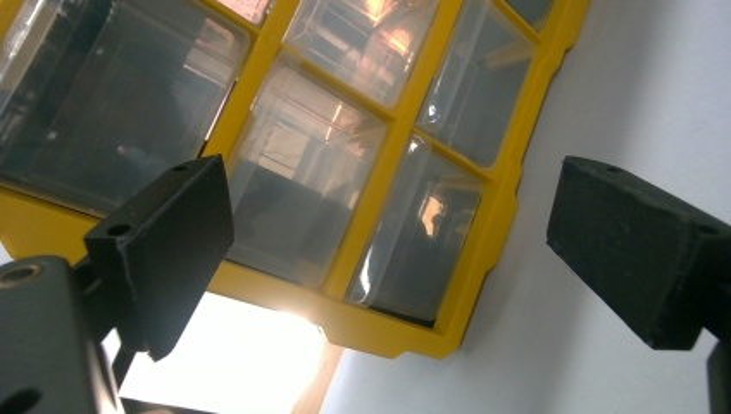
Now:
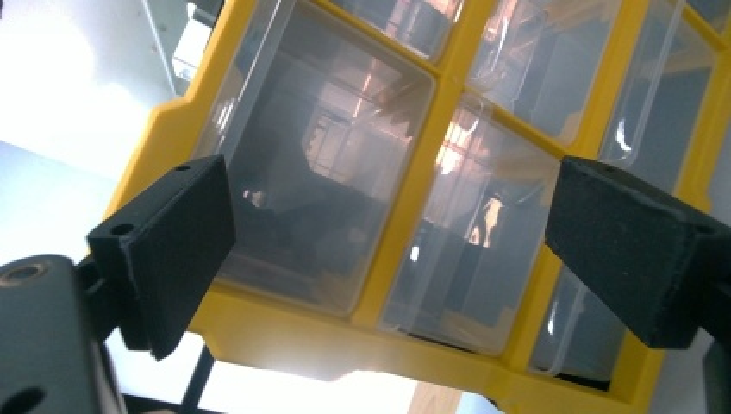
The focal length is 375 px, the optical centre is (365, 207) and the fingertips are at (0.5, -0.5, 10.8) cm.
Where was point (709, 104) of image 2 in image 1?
[528, 89]
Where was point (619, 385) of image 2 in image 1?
[440, 322]
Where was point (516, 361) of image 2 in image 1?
[332, 291]
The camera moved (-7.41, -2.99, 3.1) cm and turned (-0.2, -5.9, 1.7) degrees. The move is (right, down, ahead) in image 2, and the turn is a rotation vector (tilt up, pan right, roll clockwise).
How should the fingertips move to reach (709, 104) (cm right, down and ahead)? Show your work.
In image 1: (528, 89)
Lens distortion: small
With the camera's turn undone = (528, 89) rotated by (0.2, 5.9, -1.7) degrees = (573, 76)
Parallax in x = 573 - 709 = -136 px
Pixels from centre = 573 - 365 = 208 px
Depth = (focal length * move right - pixels from centre * move ahead) / parallax = (375 * (-7.41) - 208 * 3.1) / (-136) = (-2778.75 - 644.8) / (-136) = -3423.55 / (-136) = 25.2 cm
Right of the camera: about 23.3 cm
Down from the camera: about -6.9 cm
From the fingertips = (right, down, depth) - fingertips = (23.3, -6.9, 25.2) - (0.5, -0.5, 10.8) = (22.8, -6.4, 14.4) cm
Would closing now pinch that exact spot? no
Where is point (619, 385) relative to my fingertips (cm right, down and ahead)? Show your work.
In image 1: (440, 322)
Lens distortion: small
With the camera's turn undone = (440, 322) rotated by (0.2, 5.9, -1.7) degrees = (485, 321)
Parallax in x = 485 - 619 = -134 px
Pixels from centre = 485 - 365 = 120 px
Depth = (focal length * move right - pixels from centre * move ahead) / parallax = (375 * (-7.41) - 120 * 3.1) / (-134) = (-2778.75 - 372) / (-134) = -3150.75 / (-134) = 23.5 cm
Right of the camera: about 16.1 cm
Down from the camera: about 11.3 cm
From the fingertips = (right, down, depth) - fingertips = (16.1, 11.3, 23.5) - (0.5, -0.5, 10.8) = (15.6, 11.8, 12.7) cm
Would closing now pinch that exact spot? no
